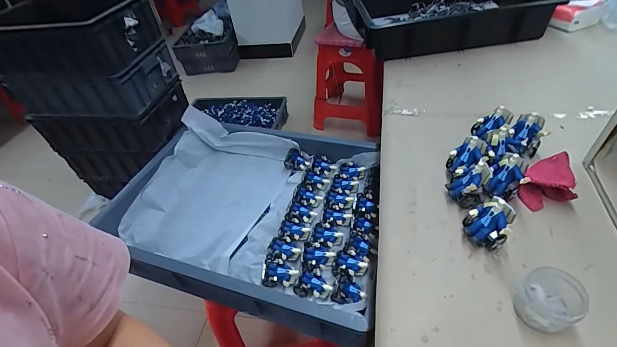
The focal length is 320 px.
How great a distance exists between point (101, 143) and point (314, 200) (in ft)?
3.956

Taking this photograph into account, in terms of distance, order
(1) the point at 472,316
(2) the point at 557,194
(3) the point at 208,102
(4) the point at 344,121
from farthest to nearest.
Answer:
1. (3) the point at 208,102
2. (4) the point at 344,121
3. (2) the point at 557,194
4. (1) the point at 472,316

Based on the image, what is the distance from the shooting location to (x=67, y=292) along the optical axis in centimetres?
23.3

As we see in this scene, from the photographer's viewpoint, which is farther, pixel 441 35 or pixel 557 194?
pixel 441 35

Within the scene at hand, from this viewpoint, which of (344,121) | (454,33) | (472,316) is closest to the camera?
(472,316)

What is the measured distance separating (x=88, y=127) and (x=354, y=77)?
153.2 cm

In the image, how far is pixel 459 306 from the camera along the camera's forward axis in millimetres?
361

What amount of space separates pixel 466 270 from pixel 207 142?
28.97 inches

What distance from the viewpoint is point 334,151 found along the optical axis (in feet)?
2.623

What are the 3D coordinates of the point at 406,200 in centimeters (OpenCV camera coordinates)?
(14.6, 4.1, 47.9)

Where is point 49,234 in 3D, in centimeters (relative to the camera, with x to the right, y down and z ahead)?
(-17.5, 4.1, 21.7)

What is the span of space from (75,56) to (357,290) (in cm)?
131.0

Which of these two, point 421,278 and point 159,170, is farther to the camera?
point 159,170

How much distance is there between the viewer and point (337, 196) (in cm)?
72.1

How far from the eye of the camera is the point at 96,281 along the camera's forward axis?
26.5 centimetres

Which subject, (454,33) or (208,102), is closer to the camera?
(454,33)

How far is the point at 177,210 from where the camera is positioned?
797 mm

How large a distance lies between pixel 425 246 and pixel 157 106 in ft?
4.273

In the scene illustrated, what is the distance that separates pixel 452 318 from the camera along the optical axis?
352 mm

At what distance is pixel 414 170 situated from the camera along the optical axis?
0.523 metres

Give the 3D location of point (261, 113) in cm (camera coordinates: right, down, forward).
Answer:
(-29.9, -38.2, 203.3)

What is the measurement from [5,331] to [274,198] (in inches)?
21.60

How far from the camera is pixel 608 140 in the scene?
444mm
